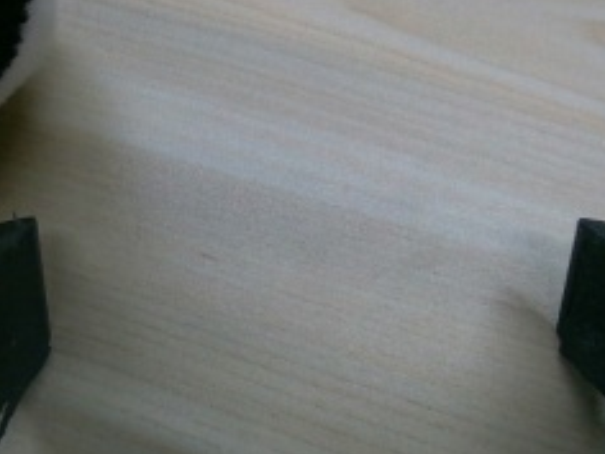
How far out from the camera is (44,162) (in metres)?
0.111

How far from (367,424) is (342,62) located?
0.077 meters

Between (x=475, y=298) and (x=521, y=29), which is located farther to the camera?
(x=521, y=29)

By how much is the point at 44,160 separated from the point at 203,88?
37mm

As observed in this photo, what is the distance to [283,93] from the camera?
0.122 metres

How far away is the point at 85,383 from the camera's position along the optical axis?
0.306 ft

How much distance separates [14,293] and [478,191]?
0.285 feet

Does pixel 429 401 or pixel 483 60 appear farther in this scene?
pixel 483 60

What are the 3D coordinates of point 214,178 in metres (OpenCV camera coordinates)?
(-0.018, -0.010, 0.112)

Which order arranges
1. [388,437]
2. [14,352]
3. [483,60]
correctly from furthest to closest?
[483,60], [388,437], [14,352]

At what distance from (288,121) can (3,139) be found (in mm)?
61

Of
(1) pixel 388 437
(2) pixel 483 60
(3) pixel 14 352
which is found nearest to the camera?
(3) pixel 14 352

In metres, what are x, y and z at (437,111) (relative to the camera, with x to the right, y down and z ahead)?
(0.029, -0.025, 0.123)

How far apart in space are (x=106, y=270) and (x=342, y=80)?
65 millimetres

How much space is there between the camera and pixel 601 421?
9.8 centimetres

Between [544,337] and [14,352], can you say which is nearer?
[14,352]

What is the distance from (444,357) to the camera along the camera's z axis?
0.100 meters

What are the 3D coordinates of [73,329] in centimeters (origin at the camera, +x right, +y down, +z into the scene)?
(-4.1, 1.8, 9.7)

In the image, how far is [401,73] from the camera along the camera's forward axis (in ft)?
0.415

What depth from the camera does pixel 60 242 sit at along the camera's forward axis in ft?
0.340

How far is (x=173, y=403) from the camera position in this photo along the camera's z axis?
93 mm

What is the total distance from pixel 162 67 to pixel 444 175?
2.60 inches

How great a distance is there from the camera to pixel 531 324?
104 mm
